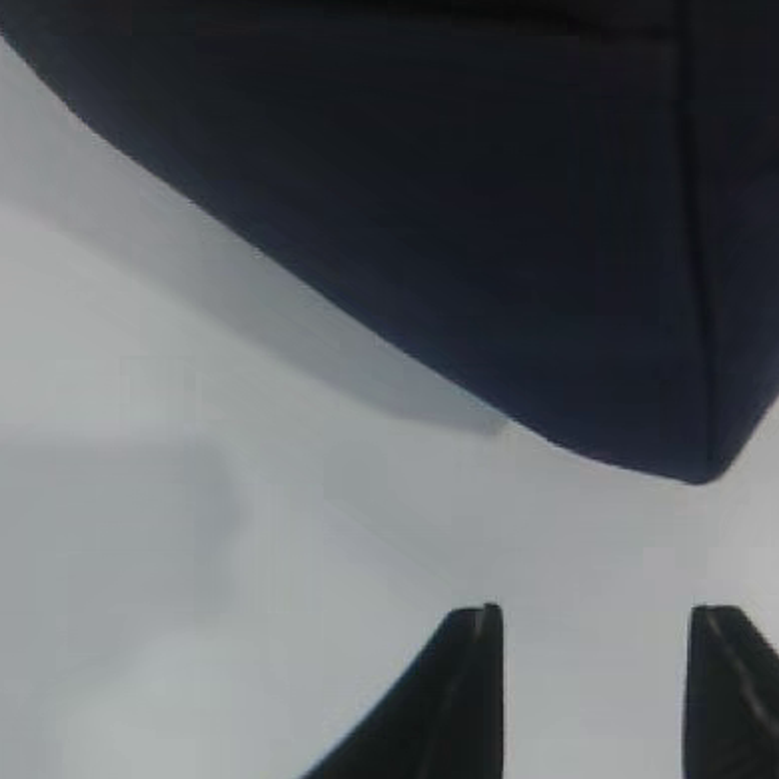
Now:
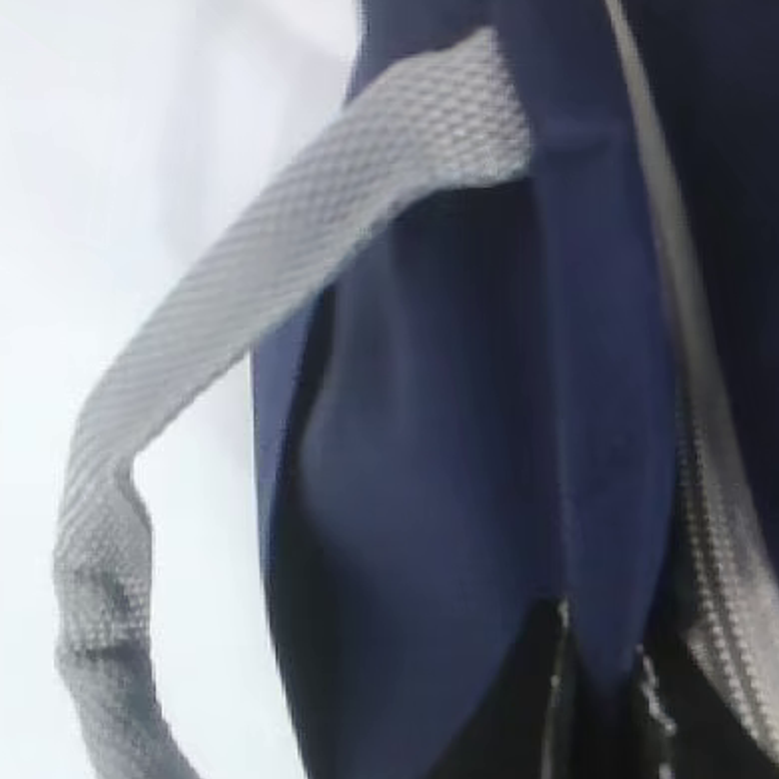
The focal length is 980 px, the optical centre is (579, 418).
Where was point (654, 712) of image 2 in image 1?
on the gripper
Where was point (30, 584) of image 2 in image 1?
out of view
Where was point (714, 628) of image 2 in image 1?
moved
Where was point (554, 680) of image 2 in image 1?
on the gripper
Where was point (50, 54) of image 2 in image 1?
out of view
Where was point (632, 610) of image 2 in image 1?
moved
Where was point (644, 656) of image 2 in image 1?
on the gripper
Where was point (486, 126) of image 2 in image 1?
out of view
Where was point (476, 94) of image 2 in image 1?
out of view
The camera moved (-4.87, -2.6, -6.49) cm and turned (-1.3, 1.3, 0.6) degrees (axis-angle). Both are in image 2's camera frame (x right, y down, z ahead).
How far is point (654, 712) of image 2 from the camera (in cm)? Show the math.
Match in image 1: it moves with the camera, so can't triangulate
Estimated depth: about 9.4 cm
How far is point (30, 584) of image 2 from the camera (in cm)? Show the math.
Match in image 1: out of view, so can't triangulate
Estimated depth: about 30.9 cm
